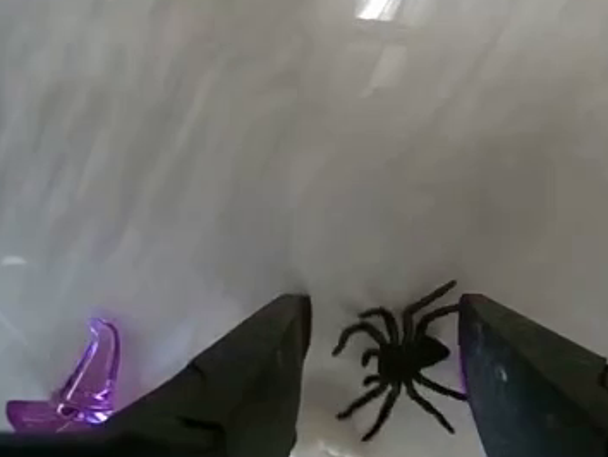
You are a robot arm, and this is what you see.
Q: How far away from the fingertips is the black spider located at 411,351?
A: 0.4 inches
